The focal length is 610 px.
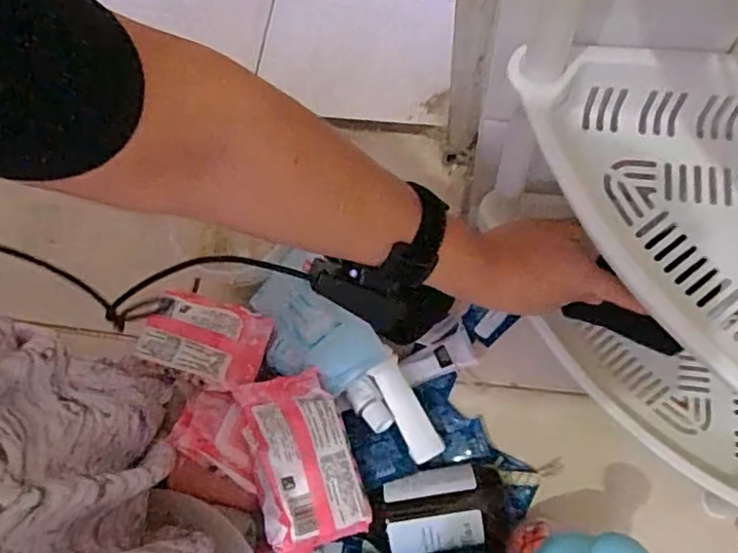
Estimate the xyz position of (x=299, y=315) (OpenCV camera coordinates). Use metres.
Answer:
(-0.071, 0.040, 0.622)

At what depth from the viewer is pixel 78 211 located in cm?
78.9

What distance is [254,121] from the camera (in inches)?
12.15

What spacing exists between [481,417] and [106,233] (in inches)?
20.45

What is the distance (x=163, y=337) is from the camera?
64.0 cm

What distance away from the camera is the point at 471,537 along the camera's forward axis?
0.542 m

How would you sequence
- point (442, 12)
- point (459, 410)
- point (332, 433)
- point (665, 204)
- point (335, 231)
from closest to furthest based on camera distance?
point (335, 231), point (665, 204), point (332, 433), point (459, 410), point (442, 12)

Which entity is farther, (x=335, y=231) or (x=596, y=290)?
(x=596, y=290)

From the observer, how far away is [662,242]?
39.6 cm

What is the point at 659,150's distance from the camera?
42.1 cm

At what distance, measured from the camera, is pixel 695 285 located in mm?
388

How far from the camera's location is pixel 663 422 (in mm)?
568

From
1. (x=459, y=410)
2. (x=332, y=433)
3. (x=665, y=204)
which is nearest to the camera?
(x=665, y=204)

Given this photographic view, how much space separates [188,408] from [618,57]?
0.487m

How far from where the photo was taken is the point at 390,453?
0.599 meters

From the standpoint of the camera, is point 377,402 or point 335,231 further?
point 377,402

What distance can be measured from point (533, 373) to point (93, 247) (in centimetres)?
56.3

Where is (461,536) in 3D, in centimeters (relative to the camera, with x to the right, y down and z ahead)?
(8.4, 23.7, 54.4)

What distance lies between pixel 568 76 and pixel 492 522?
40.0cm

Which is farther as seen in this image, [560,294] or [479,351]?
[479,351]

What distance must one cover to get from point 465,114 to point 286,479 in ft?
1.393

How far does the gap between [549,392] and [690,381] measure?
5.48 inches

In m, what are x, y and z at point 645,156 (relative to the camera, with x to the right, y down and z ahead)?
(0.194, -0.084, 0.422)
